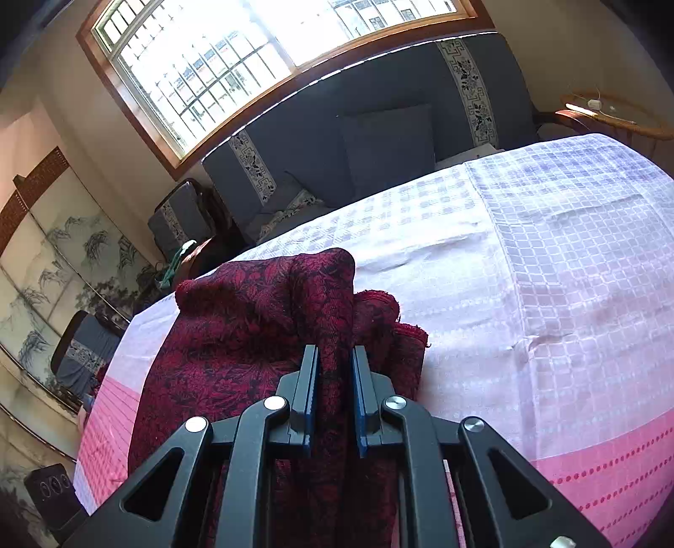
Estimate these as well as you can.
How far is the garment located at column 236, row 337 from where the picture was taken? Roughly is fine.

~152 mm

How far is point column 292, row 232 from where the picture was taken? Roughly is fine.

~410 mm

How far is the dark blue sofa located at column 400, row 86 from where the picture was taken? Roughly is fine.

~737 mm

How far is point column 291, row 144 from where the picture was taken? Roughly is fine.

~997 mm

